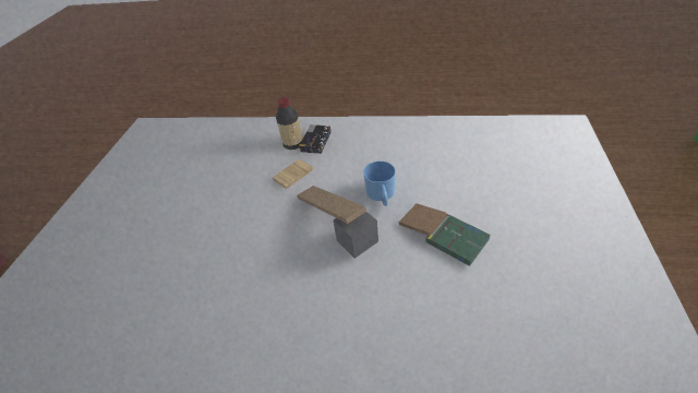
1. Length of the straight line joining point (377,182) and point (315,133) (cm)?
30.9 cm.
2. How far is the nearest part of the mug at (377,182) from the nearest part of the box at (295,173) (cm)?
16.0 cm.
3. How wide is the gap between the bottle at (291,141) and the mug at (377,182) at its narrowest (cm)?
25.4 cm.
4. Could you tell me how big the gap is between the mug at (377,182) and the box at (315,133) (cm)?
18.4 cm.
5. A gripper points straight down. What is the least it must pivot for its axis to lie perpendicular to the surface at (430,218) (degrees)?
12 degrees.
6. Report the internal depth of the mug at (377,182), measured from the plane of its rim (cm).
5.9 cm.
